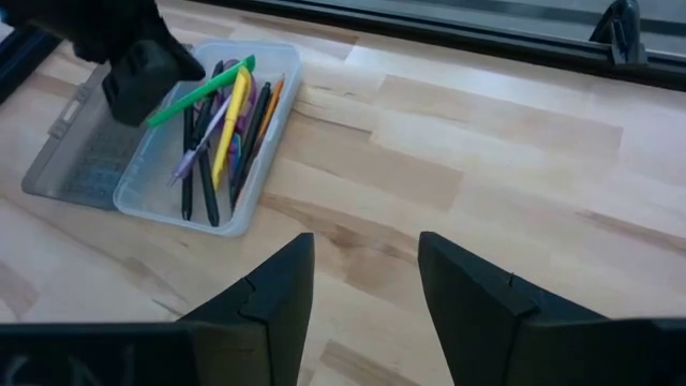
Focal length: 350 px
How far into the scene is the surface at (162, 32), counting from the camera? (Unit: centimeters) 27.6 centimeters.
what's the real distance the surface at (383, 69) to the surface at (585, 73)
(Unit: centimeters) 19.7 centimeters.
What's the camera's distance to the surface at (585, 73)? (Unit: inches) 13.1 inches.
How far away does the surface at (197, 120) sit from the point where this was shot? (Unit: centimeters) 37.2 centimeters.
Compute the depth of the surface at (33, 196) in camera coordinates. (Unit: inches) 15.9 inches.
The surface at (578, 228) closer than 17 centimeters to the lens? No.
